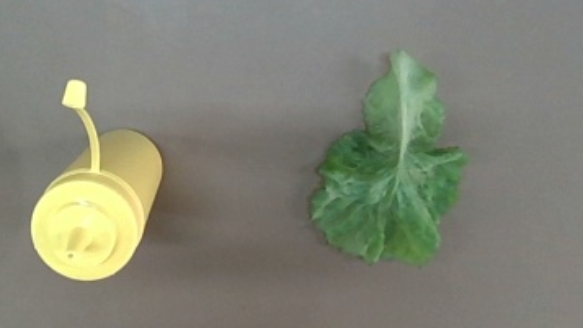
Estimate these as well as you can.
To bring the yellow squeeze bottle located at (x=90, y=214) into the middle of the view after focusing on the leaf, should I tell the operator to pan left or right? left
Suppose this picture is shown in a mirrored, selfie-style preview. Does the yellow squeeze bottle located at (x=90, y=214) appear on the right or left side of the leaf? right
